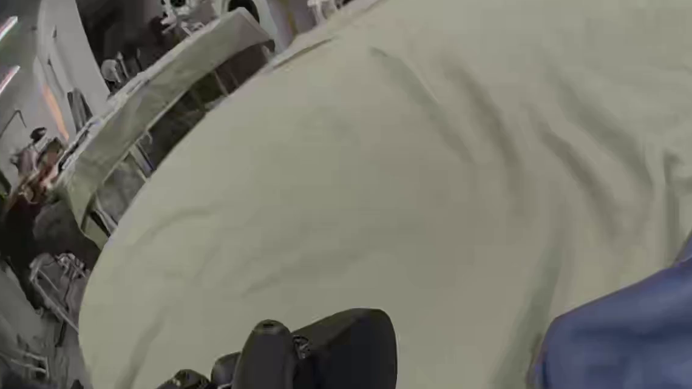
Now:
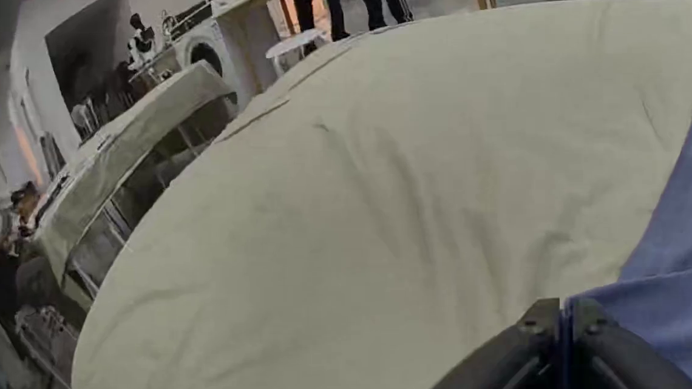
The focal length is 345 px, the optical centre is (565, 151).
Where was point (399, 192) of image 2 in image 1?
[468, 108]
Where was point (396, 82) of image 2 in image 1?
[455, 18]
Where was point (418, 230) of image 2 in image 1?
[492, 141]
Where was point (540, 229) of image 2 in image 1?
[624, 144]
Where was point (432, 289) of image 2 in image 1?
[510, 195]
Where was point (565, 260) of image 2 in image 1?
[652, 172]
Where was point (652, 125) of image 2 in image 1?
out of view
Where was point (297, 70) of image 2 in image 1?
[345, 10]
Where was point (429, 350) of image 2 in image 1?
[508, 255]
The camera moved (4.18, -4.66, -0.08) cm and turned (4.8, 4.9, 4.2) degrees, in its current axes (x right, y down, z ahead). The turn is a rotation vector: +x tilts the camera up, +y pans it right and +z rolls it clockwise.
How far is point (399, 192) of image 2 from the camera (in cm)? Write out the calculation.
In image 1: (468, 108)
Lens distortion: too large to triangulate
Estimated depth ≈ 31.2 cm
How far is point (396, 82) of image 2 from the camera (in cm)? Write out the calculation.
In image 1: (455, 18)
Lens distortion: too large to triangulate
Estimated depth ≈ 54.3 cm
